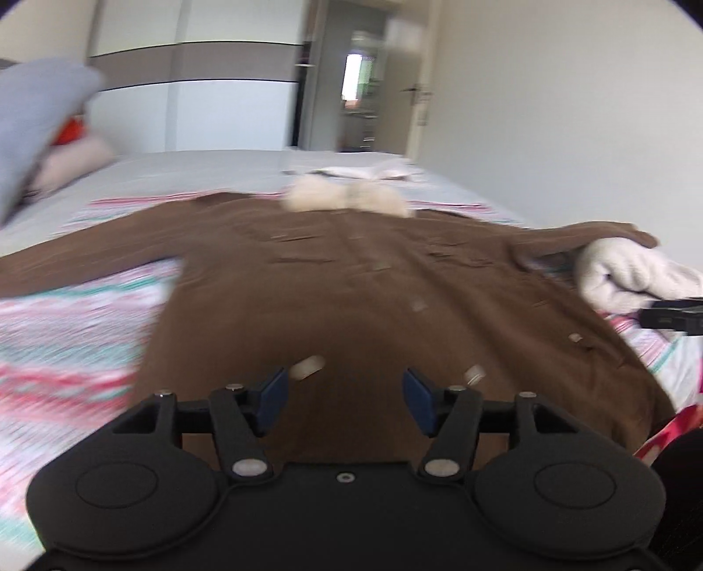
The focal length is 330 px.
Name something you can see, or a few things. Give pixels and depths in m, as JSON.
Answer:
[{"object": "cream fur collar", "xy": [348, 197], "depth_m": 0.610}, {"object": "large brown coat", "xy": [352, 286], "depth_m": 0.357}]

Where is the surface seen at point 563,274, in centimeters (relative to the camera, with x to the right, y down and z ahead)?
(40.3, -4.2, 50.5)

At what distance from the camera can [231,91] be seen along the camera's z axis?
177.1cm

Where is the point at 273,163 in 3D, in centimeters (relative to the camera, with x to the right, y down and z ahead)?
(-26.3, -50.3, 114.4)

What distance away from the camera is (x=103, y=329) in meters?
0.261

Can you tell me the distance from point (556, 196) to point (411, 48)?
1.667 metres

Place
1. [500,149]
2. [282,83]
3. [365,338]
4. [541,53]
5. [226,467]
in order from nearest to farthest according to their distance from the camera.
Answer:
[226,467]
[365,338]
[541,53]
[500,149]
[282,83]

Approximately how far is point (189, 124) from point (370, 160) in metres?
1.378

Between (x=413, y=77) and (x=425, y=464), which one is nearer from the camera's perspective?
(x=425, y=464)

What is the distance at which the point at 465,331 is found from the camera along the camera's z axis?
30.3 centimetres

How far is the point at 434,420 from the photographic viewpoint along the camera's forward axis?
0.320 ft

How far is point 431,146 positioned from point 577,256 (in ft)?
6.217

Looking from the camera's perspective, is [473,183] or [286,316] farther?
[473,183]

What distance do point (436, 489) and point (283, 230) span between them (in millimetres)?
455

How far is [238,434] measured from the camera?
74 millimetres

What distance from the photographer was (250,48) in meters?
1.636

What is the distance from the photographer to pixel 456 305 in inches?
13.55

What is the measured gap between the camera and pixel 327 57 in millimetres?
3128
